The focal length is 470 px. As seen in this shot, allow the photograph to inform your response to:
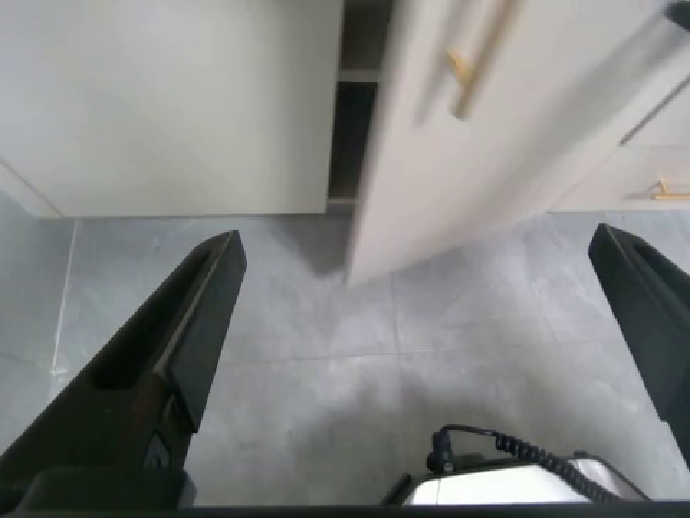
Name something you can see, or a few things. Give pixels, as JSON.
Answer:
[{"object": "door", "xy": [502, 144]}]

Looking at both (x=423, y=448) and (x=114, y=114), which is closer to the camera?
(x=114, y=114)

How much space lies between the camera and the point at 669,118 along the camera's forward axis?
1.852ft

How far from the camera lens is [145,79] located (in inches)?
18.25

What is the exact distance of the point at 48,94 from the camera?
0.476m

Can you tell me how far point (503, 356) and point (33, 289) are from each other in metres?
0.760

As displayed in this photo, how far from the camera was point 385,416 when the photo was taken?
0.770m

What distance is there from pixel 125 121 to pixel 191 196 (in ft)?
0.589

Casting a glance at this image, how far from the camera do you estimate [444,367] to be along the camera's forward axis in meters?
0.807

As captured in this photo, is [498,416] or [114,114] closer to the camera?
[114,114]

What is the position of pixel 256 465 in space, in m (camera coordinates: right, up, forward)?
(-0.136, -0.321, 0.731)

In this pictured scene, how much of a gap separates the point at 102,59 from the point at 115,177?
0.734 feet

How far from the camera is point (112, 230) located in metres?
0.836

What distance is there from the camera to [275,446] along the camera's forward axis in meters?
0.742

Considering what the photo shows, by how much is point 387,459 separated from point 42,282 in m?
0.597

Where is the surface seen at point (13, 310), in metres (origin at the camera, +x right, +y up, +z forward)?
(-0.452, -0.070, 0.669)

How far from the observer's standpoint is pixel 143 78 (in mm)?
462

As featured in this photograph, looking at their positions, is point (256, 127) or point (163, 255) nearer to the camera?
point (256, 127)
